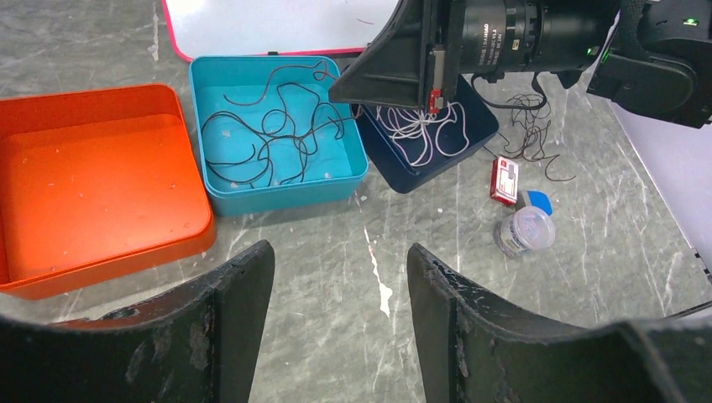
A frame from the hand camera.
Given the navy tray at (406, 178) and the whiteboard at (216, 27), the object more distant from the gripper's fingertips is the whiteboard.
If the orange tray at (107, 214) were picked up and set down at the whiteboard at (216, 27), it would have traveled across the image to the right.
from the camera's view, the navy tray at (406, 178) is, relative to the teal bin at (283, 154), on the right.
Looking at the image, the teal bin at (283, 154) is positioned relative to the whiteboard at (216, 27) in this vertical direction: down.
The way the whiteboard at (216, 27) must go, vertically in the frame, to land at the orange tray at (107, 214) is down.
